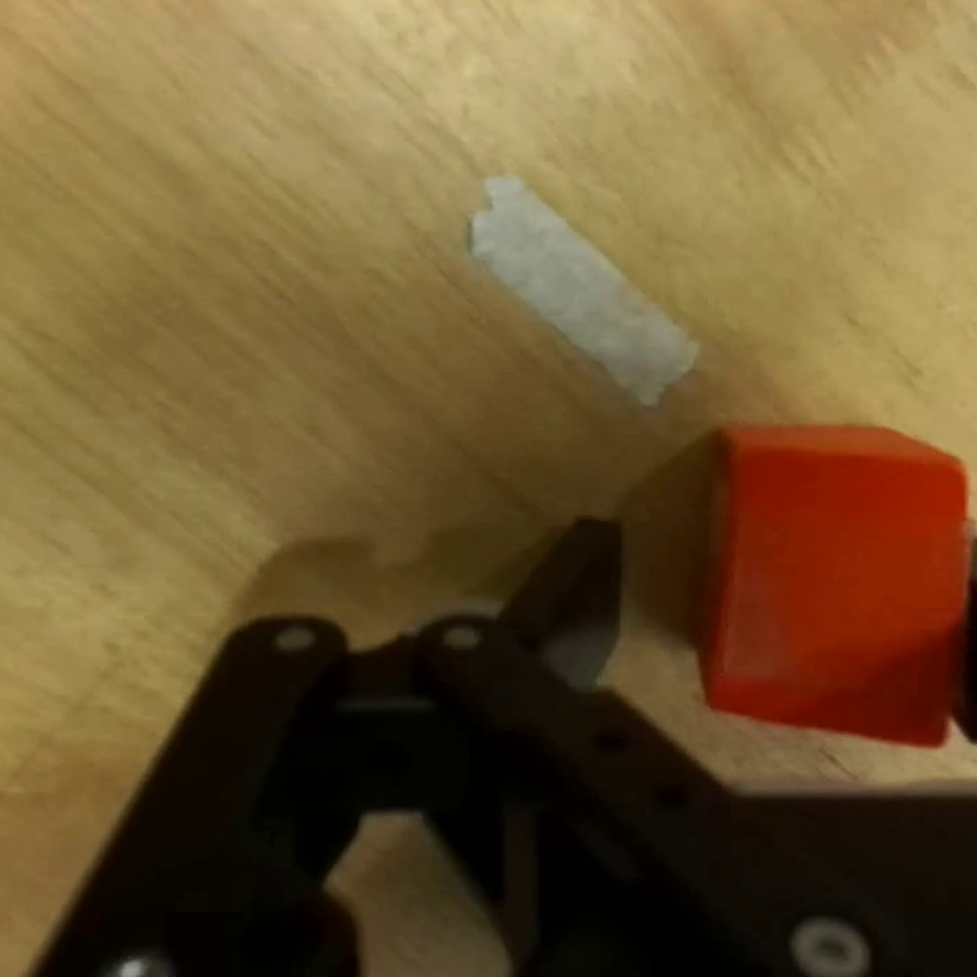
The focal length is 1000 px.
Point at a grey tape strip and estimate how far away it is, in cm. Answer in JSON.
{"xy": [585, 291], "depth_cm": 15.3}
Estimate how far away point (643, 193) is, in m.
0.152
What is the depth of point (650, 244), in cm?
15.4
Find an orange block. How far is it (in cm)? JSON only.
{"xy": [836, 585], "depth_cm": 14.0}
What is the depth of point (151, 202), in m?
0.138
